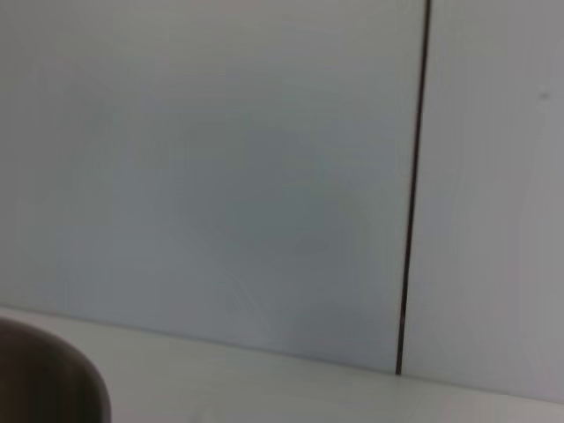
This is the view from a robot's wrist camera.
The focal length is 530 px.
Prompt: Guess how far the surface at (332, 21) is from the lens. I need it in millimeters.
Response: 377 millimeters

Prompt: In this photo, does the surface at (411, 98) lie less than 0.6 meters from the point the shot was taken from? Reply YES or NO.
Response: YES

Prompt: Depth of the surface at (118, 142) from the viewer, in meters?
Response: 0.443 meters

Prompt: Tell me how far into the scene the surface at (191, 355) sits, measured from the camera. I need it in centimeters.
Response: 43.5 centimeters

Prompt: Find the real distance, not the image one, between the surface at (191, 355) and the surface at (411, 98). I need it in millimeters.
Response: 263 millimeters

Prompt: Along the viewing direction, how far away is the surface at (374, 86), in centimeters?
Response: 37.9 centimeters

